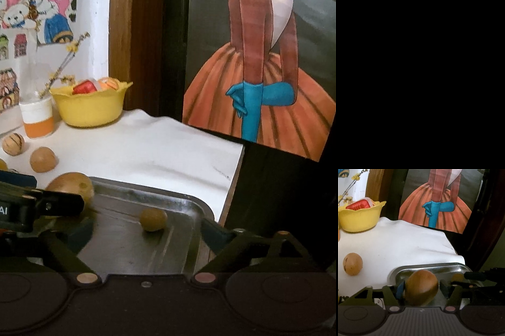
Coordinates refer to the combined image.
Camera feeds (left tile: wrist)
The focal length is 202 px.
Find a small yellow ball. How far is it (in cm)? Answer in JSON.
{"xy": [153, 219], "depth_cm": 21.0}
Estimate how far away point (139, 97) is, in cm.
63.7
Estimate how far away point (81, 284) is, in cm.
5.1
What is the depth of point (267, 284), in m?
0.05
